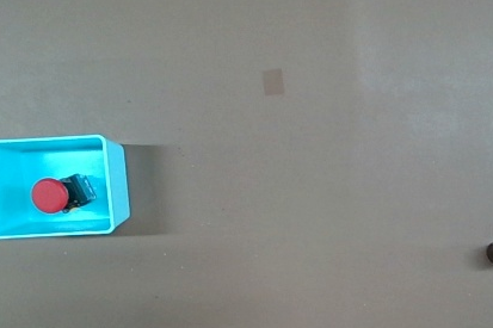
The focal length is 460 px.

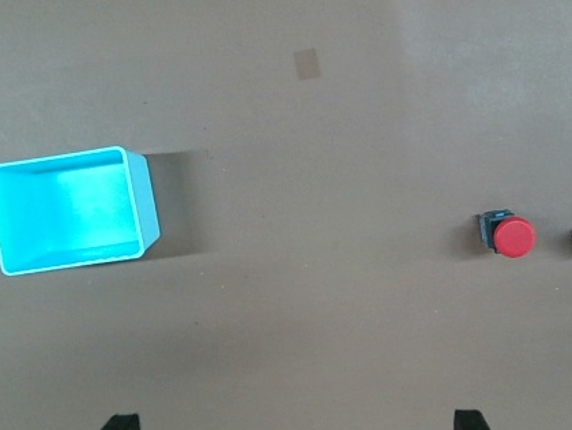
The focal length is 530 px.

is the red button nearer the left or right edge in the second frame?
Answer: Right
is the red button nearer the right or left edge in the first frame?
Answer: Left
